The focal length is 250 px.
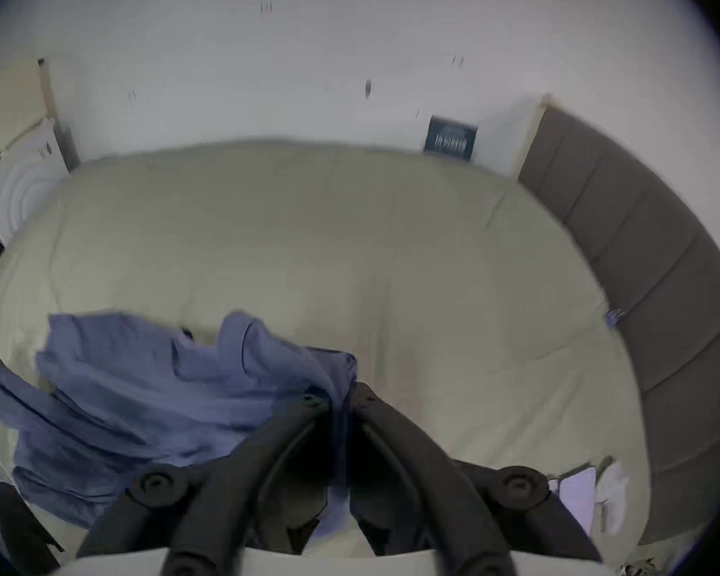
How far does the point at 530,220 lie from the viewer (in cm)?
51.3

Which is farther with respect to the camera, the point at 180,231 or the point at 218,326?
the point at 180,231

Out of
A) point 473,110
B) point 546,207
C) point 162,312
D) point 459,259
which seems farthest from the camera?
point 473,110

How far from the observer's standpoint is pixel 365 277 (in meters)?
0.365

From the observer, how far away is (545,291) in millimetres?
373

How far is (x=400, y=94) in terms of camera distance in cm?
64.3

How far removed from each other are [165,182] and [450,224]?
731mm

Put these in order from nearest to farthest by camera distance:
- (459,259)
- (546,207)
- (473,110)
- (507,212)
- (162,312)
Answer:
(162,312) < (459,259) < (507,212) < (546,207) < (473,110)

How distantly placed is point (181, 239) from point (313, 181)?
0.311 meters

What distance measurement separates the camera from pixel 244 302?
1.034 feet

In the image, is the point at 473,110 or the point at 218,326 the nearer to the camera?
the point at 218,326

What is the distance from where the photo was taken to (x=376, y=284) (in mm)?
358

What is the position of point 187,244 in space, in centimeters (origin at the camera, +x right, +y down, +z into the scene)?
(-30.2, -7.4, 36.7)

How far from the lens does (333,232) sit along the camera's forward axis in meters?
0.421

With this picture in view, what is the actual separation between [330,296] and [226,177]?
1.476 feet

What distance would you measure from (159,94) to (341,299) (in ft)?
3.509

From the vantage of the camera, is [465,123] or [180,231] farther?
[465,123]

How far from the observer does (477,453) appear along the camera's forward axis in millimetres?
227

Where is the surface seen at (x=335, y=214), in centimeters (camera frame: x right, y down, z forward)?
(-4.6, -13.6, 45.3)

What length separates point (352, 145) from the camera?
28.32 inches

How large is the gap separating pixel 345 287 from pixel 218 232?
25.6 cm

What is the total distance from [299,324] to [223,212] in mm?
300

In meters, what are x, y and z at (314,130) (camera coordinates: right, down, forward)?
(-0.149, -0.542, 0.741)
